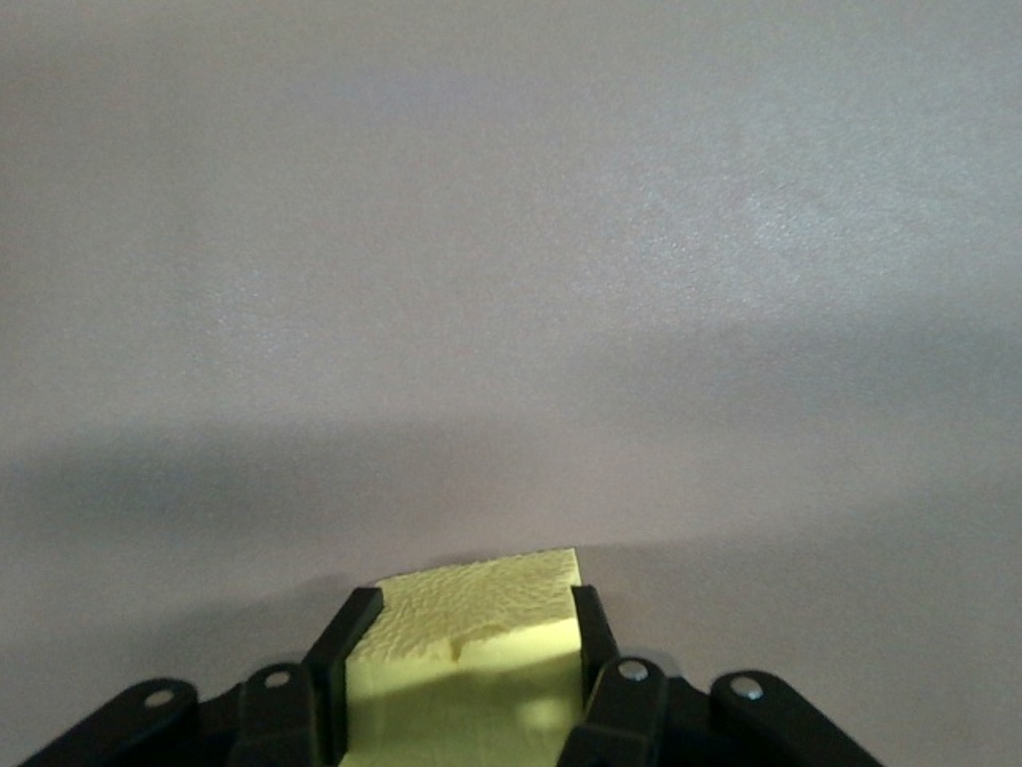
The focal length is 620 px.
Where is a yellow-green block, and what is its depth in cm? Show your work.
Location: (467, 670)
Endpoints: (348, 658), (578, 658)
Size in pixels = 578 - 348 = 230 px
Physical size ≈ 4.7 cm
Depth = focal length · physical size / size in pixels = 620 · 4.7 / 230 = 12.7 cm
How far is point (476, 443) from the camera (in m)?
0.18
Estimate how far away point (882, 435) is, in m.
0.18
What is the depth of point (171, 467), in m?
0.18
